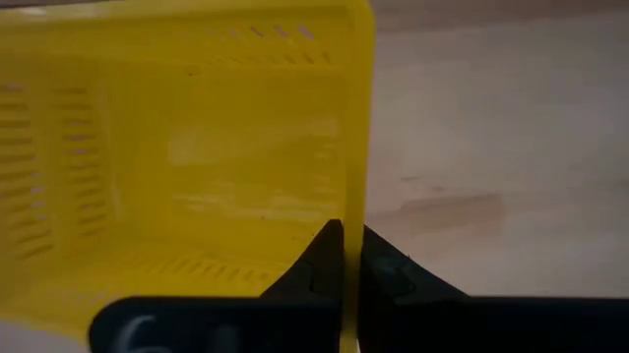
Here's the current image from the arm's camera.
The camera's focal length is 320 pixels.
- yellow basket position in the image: (186, 147)
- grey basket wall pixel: Not in frame.
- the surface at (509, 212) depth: 229 millimeters.
